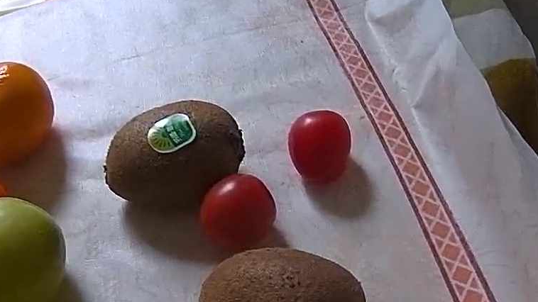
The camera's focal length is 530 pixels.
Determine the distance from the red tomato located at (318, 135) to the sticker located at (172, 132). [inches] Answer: 2.6 in.
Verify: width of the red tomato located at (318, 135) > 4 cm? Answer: No.
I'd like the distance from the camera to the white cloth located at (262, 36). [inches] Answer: 12.8 in.
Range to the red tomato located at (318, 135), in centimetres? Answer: 24.2 cm.
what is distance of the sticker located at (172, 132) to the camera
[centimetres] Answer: 22.9 cm.
